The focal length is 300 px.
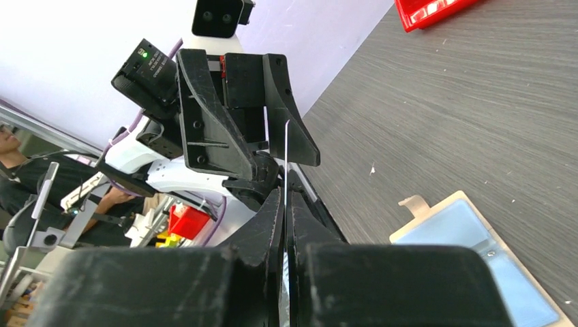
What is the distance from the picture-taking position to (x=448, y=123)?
0.40 m

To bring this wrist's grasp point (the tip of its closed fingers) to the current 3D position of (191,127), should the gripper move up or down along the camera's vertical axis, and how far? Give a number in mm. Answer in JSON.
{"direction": "up", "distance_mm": 47}

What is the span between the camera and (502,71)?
1.214 ft

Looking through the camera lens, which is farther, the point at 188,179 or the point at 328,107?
the point at 328,107

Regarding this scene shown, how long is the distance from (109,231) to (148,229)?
9.57 inches

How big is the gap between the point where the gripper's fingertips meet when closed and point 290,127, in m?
0.12

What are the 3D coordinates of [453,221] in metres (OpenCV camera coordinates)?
(0.177, 0.061, 0.318)

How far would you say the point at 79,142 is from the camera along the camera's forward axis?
674 millimetres

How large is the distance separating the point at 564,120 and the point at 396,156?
18.9cm

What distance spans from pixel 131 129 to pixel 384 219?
40.0 cm

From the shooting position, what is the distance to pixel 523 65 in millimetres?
353

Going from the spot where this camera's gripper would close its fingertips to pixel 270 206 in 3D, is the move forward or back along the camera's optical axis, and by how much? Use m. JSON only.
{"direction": "back", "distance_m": 0.032}

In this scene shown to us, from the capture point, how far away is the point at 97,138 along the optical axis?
68.6 centimetres

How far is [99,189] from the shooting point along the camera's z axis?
2.400 feet

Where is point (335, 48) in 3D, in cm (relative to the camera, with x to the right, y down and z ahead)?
(11.0, -28.9, 73.2)

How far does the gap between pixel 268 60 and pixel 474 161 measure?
10.30 inches

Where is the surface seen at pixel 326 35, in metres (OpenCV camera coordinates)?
(0.088, -0.313, 0.713)

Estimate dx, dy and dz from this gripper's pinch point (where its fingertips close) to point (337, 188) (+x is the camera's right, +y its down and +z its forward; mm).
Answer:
(82, 24, 356)

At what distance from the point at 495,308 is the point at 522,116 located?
0.38 meters

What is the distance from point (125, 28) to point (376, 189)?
584 millimetres

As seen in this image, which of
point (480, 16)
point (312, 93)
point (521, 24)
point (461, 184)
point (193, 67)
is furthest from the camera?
point (312, 93)

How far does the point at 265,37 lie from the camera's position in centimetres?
68.2

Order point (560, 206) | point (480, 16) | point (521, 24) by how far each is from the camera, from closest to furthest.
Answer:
point (560, 206) → point (521, 24) → point (480, 16)

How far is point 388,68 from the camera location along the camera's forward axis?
0.56 metres

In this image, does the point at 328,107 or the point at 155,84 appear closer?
the point at 155,84

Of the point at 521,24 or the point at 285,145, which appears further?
the point at 521,24

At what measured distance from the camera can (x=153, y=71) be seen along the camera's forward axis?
0.29 meters
